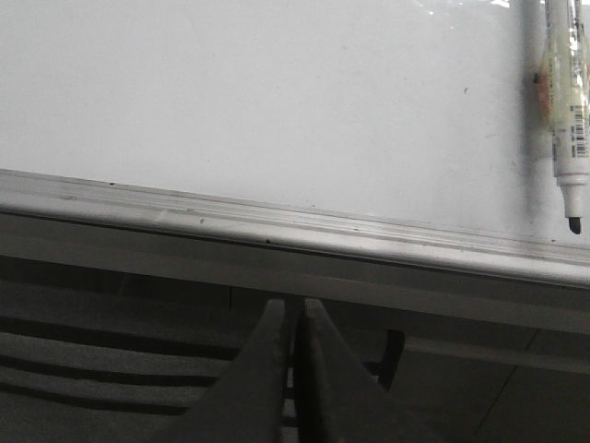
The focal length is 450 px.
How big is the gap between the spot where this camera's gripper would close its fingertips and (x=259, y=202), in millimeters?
125

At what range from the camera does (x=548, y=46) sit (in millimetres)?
228

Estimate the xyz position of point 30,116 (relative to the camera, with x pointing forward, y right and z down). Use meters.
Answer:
(0.242, -0.140, -0.046)

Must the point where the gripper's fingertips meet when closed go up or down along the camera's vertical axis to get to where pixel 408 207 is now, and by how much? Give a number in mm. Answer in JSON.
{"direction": "up", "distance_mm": 31}

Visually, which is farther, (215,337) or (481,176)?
(215,337)

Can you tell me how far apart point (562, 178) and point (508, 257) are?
4.8cm

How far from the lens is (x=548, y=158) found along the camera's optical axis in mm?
229

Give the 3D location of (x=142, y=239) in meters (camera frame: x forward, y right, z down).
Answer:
(0.230, -0.077, 0.018)

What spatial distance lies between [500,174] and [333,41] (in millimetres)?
108

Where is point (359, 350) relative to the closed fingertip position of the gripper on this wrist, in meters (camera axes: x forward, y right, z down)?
(0.203, 0.046, 0.070)

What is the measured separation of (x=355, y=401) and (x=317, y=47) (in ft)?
0.652

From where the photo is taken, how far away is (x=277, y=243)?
0.228 meters

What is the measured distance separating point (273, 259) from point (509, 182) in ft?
0.410

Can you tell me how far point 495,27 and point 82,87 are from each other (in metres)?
0.215

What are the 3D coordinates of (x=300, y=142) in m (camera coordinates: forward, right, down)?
(0.235, 0.002, -0.031)

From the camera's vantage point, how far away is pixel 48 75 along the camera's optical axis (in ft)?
0.796

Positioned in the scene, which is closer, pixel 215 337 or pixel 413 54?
pixel 413 54

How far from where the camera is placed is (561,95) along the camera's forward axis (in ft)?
0.728

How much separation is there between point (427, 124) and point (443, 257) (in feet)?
0.221

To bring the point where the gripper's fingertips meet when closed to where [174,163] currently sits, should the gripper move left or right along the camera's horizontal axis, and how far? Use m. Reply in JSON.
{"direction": "left", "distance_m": 0.063}

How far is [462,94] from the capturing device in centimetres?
23.2

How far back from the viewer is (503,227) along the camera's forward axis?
229mm

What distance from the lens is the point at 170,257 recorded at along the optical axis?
0.237m

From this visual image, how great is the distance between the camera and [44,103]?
9.53 inches
